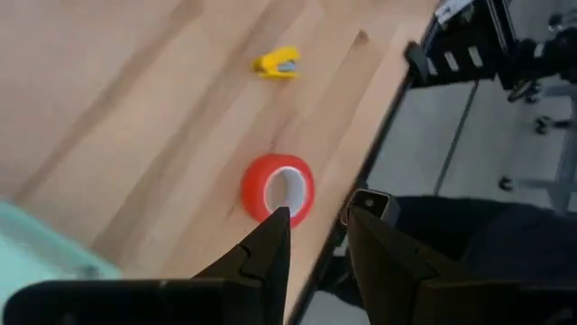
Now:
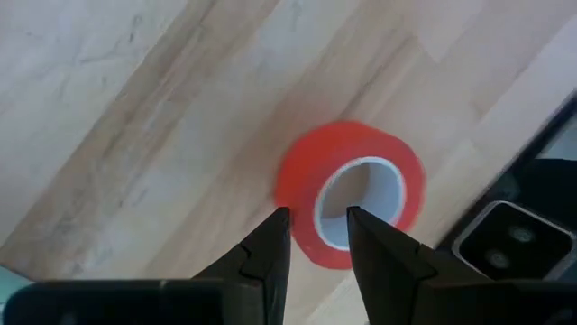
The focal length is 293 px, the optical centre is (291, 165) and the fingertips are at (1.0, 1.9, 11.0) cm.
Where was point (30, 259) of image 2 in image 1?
[110, 247]
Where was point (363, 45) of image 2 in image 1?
[272, 118]
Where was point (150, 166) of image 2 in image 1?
[175, 187]
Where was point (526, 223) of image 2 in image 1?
[371, 196]
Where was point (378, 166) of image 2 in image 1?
[291, 171]
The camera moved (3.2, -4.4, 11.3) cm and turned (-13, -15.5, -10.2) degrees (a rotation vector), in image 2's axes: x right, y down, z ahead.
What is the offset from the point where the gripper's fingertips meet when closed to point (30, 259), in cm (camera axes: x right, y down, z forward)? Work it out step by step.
Same point in image 1: (110, 247)
Lens distortion: small
Without the rotation = (110, 247) rotated by (13, 15.5, 10.2) degrees = (204, 151)
Disparity in x = 204 - 30 = 174 px
Pixels from centre = 204 - 291 = -87 px
Depth = (focal length * move right - pixels from centre * move ahead) / disparity = (293 * 3.2 - (-87) * 11.3) / 174 = (937.6 - (-983.1)) / 174 = 1920.7 / 174 = 11.0 cm
Right of the camera = (x - centre x) * depth / focal length = (30 - 291) * 11.0 / 293 = -9.8 cm
Down from the camera = (y - centre y) * depth / focal length = (259 - 165) * 11.0 / 293 = 3.5 cm
Offset = (right, down, depth) - fingertips = (-9.8, 3.5, 11.0) - (1.0, 1.9, 11.0) = (-10.8, 1.6, 0.0) cm
Is that point where the fingertips would close? no
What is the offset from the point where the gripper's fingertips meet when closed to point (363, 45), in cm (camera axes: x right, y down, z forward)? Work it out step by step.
Same point in image 1: (272, 118)
Lens distortion: small
Without the rotation = (272, 118) rotated by (13, 15.5, 10.2) degrees = (369, 48)
Disparity in x = 369 - 363 = 6 px, too small to triangulate
Estimated depth: about 12.1 cm
Right of the camera = (x - centre x) * depth / focal length = (363 - 291) * 12.1 / 293 = 3.0 cm
Down from the camera = (y - centre y) * depth / focal length = (45 - 165) * 12.1 / 293 = -5.0 cm
Offset = (right, down, depth) - fingertips = (3.0, -5.0, 12.1) - (1.0, 1.9, 11.0) = (2.0, -6.9, 1.1) cm
Is that point where the fingertips would close? no
